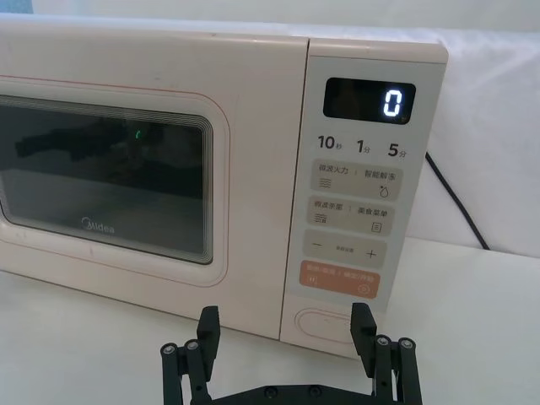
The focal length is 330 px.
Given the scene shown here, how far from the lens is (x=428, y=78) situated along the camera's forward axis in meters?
0.19

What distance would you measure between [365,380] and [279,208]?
0.531 ft

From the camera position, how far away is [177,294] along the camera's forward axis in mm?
301

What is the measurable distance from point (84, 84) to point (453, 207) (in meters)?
0.49

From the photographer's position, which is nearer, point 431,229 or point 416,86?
point 416,86

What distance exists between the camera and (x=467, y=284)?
0.42 metres

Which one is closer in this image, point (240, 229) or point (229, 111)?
point (229, 111)

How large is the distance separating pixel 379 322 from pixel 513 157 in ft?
1.12

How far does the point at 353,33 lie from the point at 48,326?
486mm

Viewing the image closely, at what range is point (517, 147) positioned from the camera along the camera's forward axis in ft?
1.43

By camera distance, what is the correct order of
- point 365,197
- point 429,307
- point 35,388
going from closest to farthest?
point 365,197 → point 35,388 → point 429,307

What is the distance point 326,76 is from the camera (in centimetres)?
20.2

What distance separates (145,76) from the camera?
0.760 feet

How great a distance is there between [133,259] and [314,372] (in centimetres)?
18.7

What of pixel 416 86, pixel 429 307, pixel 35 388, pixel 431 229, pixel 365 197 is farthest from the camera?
pixel 431 229

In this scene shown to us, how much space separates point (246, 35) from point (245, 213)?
0.398 ft

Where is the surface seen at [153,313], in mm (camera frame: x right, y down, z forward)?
(-121, 107, 335)

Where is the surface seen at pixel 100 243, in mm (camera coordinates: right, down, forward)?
(-161, 33, 309)

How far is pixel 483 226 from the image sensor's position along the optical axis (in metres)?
0.50

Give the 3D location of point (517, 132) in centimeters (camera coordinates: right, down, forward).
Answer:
(31.9, -9.8, 42.9)

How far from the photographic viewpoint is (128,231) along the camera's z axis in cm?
29.5

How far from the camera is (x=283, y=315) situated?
276 millimetres

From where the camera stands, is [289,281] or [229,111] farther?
[289,281]
